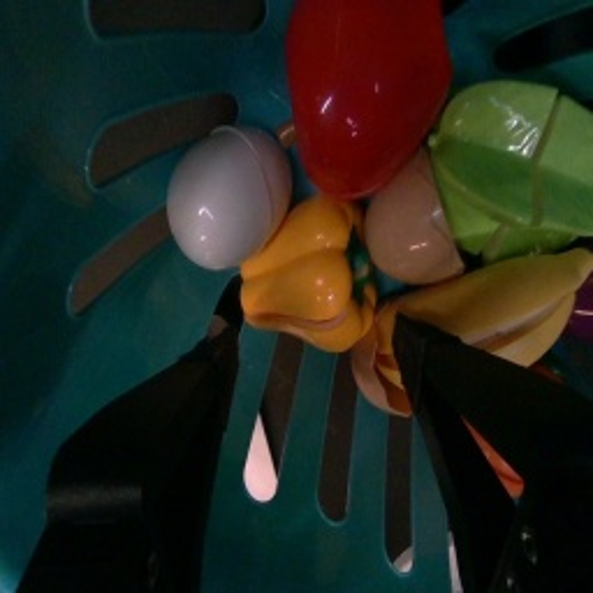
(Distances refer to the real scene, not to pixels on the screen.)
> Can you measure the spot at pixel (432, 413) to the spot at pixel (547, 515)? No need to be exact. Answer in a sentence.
That's roughly 5 centimeters.
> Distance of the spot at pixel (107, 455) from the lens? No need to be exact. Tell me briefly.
Approximately 7 centimeters.
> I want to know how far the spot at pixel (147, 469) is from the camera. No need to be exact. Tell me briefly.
Close to 7 centimeters.
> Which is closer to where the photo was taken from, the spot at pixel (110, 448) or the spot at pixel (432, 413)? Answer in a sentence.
The spot at pixel (110, 448) is the nearer one.
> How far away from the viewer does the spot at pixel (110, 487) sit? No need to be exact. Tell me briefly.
About 7 centimeters from the camera.
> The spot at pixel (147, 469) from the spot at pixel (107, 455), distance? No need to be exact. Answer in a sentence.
The distance is about 1 centimeter.
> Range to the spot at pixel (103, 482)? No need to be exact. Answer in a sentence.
I'd say 7 centimeters.
